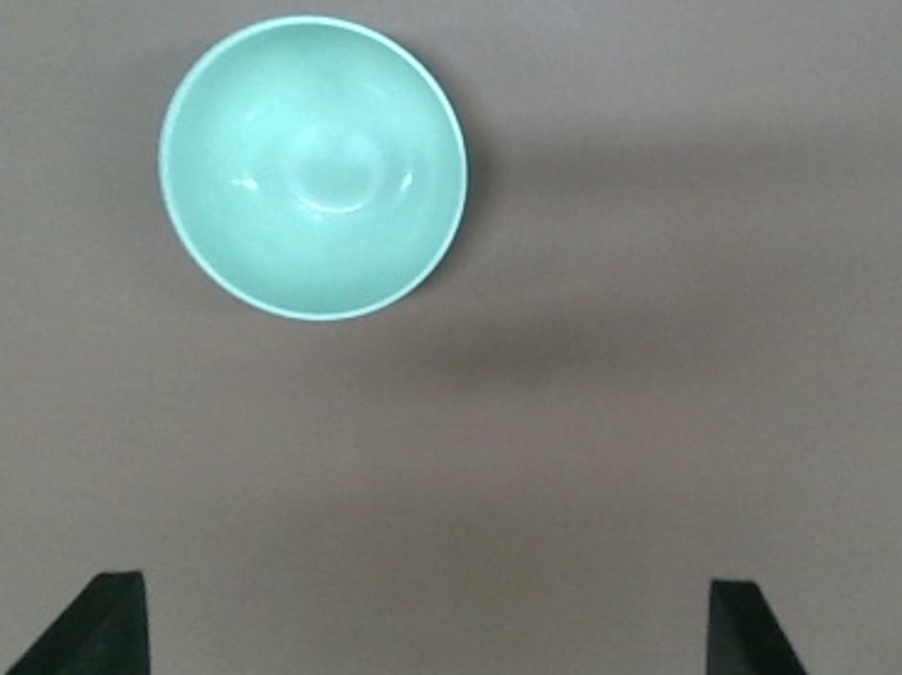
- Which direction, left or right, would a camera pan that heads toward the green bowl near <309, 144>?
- left
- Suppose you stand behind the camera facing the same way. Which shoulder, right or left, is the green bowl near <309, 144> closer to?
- left
